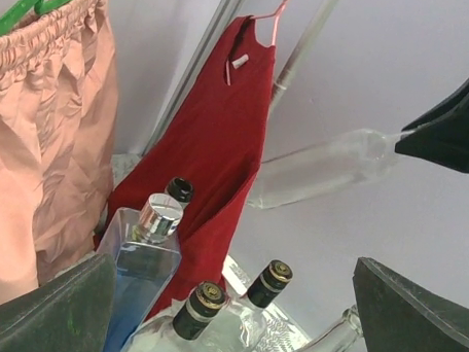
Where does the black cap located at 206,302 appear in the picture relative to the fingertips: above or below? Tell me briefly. In the picture, the black cap located at 206,302 is below the fingertips.
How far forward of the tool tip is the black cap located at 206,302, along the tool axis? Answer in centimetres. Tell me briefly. That'd be 10.4 cm.
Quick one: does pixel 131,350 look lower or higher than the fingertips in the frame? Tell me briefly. Pixel 131,350 is lower in the frame.
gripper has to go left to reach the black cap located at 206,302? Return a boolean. true
